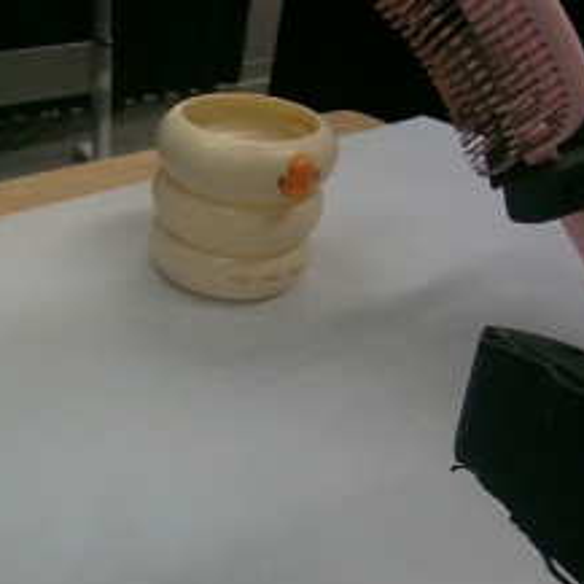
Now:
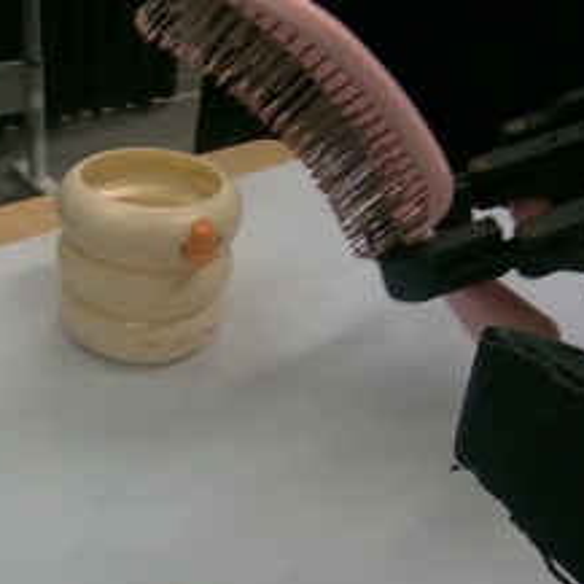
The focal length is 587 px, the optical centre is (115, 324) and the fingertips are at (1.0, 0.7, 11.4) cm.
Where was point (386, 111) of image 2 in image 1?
[535, 13]
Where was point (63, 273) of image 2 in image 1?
[157, 210]
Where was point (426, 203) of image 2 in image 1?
[563, 110]
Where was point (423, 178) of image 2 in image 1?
[565, 83]
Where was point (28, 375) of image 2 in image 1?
[119, 305]
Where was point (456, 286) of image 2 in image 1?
[582, 205]
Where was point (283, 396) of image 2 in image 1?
[373, 335]
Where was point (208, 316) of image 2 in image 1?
[297, 256]
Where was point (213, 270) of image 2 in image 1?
[306, 209]
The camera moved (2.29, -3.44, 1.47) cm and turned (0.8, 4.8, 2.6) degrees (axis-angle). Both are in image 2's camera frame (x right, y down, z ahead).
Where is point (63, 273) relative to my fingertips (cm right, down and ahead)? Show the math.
Same point in image 1: (157, 210)
Lens distortion: small
Without the rotation = (157, 210) rotated by (-0.8, -4.8, -2.6) degrees = (103, 218)
Disparity in y = 218 - 273 = -55 px
Pixels from centre = 218 - 324 = -106 px
Depth = (focal length * move down - pixels from centre * move ahead) / disparity = (587 * (-3.44) - (-106) * 1.47) / (-55) = (-2019.28 - (-155.82)) / (-55) = -1863.46 / (-55) = 33.9 cm
Right of the camera = (x - centre x) * depth / focal length = (63 - 115) * 33.9 / 587 = -3.0 cm
Down from the camera = (y - centre y) * depth / focal length = (273 - 324) * 33.9 / 587 = -2.9 cm
Offset = (right, down, depth) - fingertips = (-3.0, -2.9, 33.9) - (1.0, 0.7, 11.4) = (-4.0, -3.6, 22.5) cm
Between the fingers? no
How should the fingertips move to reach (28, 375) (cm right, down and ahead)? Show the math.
Same point in image 1: (119, 305)
Lens distortion: small
Without the rotation = (119, 305) rotated by (-0.8, -4.8, -2.6) degrees = (69, 314)
Disparity in y = 314 - 375 = -61 px
Pixels from centre = 314 - 324 = -10 px
Depth = (focal length * move down - pixels from centre * move ahead) / disparity = (587 * (-3.44) - (-10) * 1.47) / (-61) = (-2019.28 - (-14.7)) / (-61) = -2004.58 / (-61) = 32.9 cm
Right of the camera = (x - centre x) * depth / focal length = (28 - 115) * 32.9 / 587 = -4.9 cm
Down from the camera = (y - centre y) * depth / focal length = (375 - 324) * 32.9 / 587 = 2.9 cm
Offset = (right, down, depth) - fingertips = (-4.9, 2.9, 32.9) - (1.0, 0.7, 11.4) = (-5.9, 2.2, 21.5) cm
Between the fingers? no
